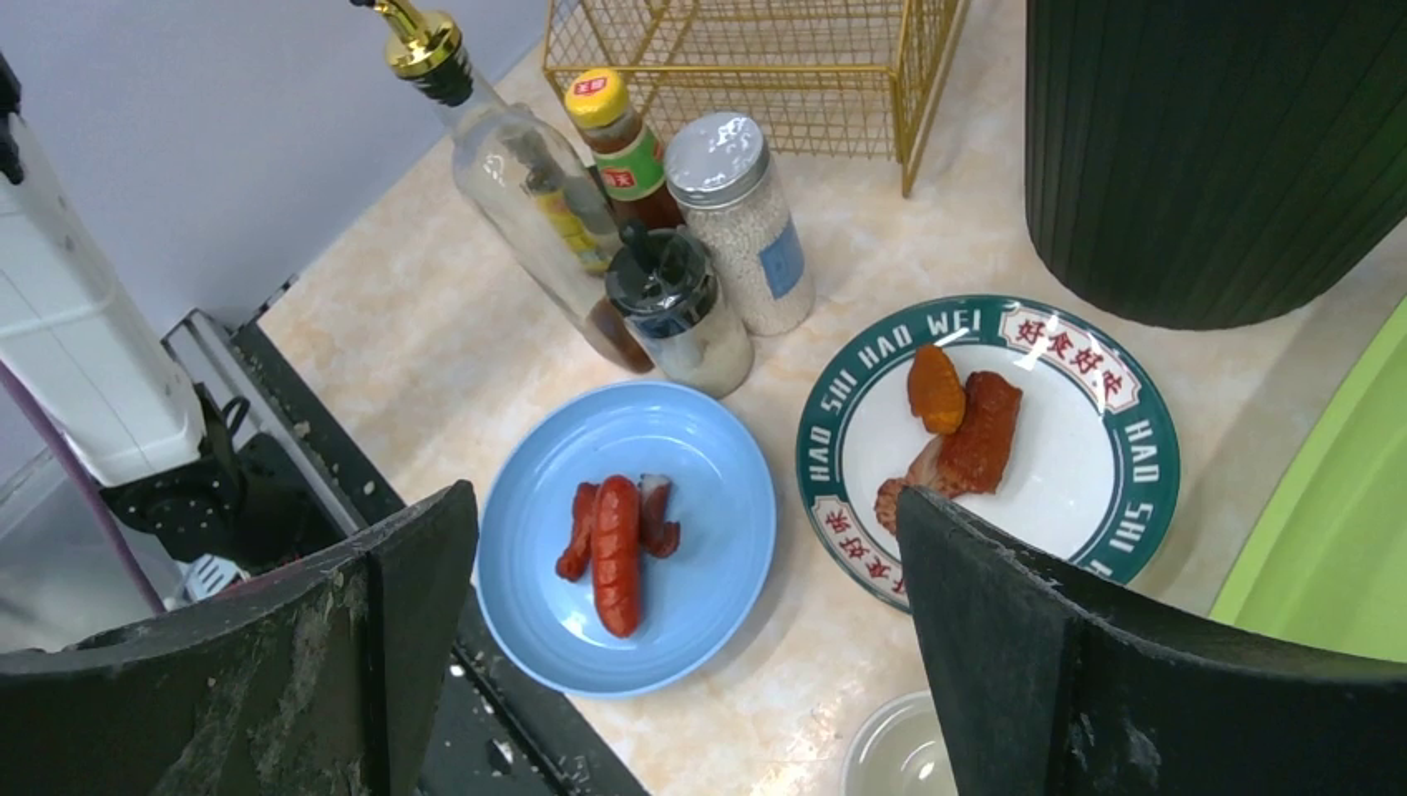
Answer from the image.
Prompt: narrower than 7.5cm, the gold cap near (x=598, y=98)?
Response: Yes.

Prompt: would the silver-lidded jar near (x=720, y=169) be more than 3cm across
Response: Yes.

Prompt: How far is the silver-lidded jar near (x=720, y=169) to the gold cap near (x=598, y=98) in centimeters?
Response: Roughly 7.3cm.

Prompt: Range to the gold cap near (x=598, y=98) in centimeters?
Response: Roughly 36.8cm.

